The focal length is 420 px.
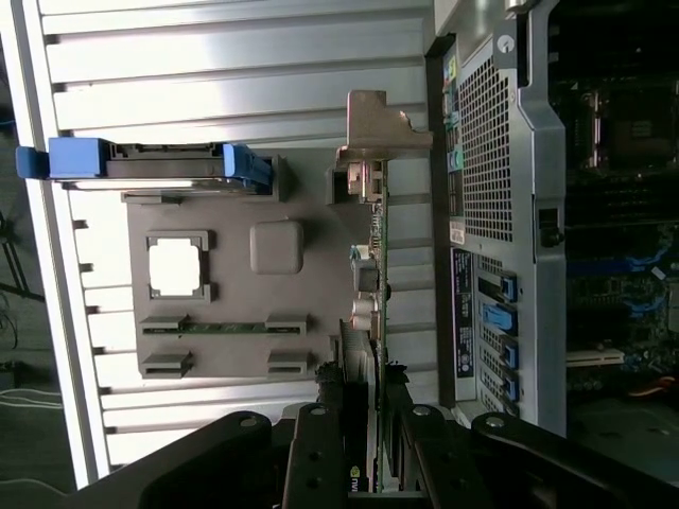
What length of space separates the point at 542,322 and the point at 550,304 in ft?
0.033

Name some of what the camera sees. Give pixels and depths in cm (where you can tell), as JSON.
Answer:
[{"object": "grey fixture tray", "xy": [234, 296], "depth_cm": 38.0}, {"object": "silver end bracket", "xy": [372, 127], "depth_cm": 12.5}, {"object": "gpu", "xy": [372, 269]}]

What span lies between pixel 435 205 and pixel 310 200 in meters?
0.109

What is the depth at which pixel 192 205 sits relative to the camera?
14.54 inches

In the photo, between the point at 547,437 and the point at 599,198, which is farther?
the point at 599,198

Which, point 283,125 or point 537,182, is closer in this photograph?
point 537,182

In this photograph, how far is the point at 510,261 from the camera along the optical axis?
24.1 centimetres

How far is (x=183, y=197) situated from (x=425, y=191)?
215 millimetres

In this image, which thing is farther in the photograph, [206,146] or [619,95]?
[619,95]

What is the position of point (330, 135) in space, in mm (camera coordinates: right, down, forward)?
(-7, -108, 363)

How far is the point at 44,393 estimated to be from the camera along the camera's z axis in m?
1.259

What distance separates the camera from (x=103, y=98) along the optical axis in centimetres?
36.1

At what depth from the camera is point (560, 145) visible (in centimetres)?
20.5

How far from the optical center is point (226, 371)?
38.7 cm

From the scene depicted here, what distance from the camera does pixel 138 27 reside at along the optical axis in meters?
0.353

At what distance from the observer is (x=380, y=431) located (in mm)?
130

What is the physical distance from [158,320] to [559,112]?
0.387 metres

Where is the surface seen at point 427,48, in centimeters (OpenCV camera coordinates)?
(7.3, -17.3, 34.0)
